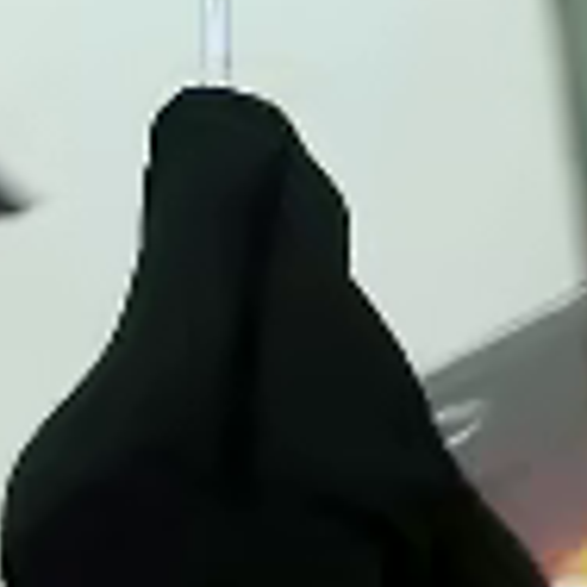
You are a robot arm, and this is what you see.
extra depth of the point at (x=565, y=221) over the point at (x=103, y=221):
0.8 ft
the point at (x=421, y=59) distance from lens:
4.6 ft
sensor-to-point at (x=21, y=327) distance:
4.1 ft
